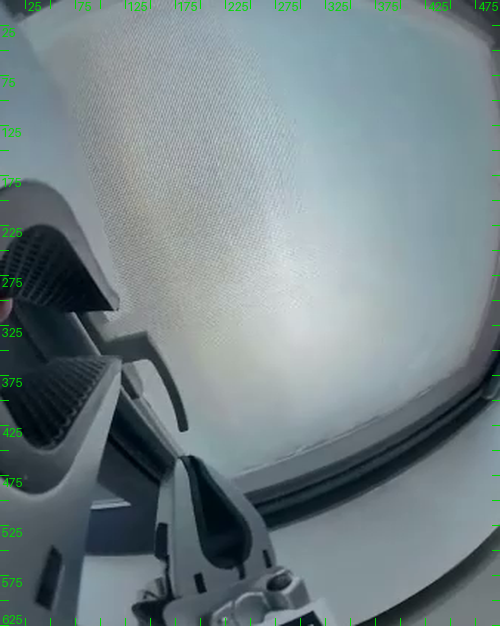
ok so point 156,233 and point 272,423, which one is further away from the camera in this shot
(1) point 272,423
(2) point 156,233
1
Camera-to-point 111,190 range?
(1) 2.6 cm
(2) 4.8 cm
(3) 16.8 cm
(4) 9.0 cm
3
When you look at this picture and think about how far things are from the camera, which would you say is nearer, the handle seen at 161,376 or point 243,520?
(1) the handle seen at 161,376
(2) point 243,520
2
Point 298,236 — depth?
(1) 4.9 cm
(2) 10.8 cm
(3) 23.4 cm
3
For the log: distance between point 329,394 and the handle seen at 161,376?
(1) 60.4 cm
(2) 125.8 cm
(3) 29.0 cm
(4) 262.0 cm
3
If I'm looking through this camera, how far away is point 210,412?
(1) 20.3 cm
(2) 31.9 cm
2
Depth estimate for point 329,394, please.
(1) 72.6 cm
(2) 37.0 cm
2
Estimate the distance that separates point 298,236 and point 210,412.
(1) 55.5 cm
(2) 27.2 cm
2
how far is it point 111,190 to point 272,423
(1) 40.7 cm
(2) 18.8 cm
1
